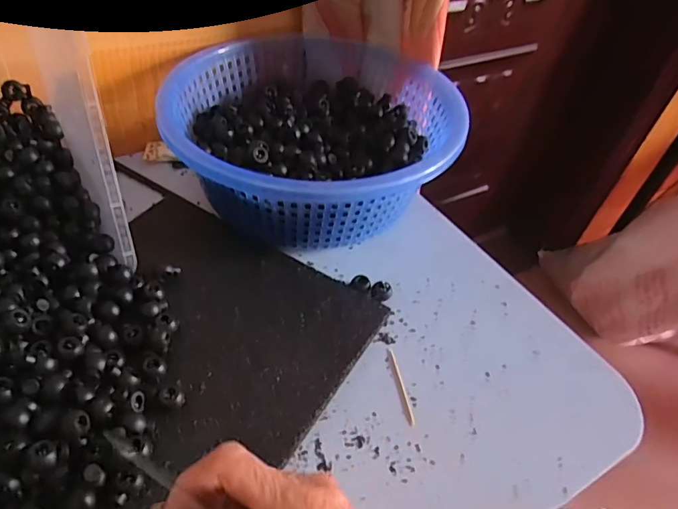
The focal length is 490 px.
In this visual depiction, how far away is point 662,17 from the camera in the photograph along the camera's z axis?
1060 millimetres

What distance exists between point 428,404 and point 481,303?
115 millimetres

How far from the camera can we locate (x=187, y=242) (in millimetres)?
436

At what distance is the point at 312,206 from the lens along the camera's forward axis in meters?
0.386

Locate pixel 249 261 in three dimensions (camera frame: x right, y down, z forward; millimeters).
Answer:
(-80, 6, 428)

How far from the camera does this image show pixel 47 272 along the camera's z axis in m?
0.364

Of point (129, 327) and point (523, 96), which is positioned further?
point (523, 96)

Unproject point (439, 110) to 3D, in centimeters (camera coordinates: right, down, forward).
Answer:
(9.6, -13.9, 48.1)

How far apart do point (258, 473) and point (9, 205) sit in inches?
12.26

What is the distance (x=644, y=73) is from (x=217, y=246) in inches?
44.32

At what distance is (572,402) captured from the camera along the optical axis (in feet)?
1.241

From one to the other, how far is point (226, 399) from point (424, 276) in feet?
0.684

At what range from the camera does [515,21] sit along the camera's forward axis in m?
1.029

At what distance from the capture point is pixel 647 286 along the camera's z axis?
4.195ft

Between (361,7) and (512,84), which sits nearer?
(361,7)

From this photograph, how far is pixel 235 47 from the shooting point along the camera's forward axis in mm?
515

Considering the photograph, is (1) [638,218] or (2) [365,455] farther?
(1) [638,218]

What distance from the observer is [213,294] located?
40.0 cm

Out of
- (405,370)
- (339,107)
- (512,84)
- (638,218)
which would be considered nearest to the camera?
(405,370)

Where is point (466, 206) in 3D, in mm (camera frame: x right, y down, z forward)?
(373, -141, 1477)

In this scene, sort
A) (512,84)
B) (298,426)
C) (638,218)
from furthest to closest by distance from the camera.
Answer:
(638,218)
(512,84)
(298,426)

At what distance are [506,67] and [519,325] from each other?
900mm

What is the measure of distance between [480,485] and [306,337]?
0.505 feet
